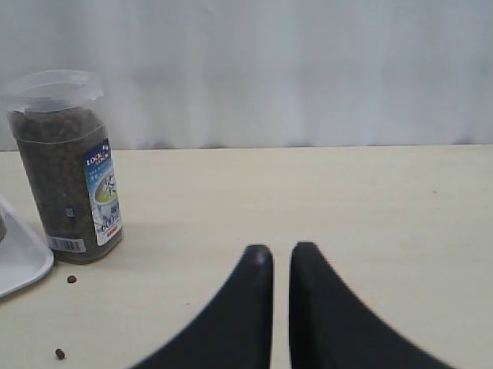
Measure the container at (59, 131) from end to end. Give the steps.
Physical size ≈ 18.2 cm
Edges: (50, 70), (80, 262)
Apparent size = √((80 - 50)² + (262 - 70)²) = 194 px
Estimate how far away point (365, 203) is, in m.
0.57
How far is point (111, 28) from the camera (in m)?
0.65
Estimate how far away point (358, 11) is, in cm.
62.5
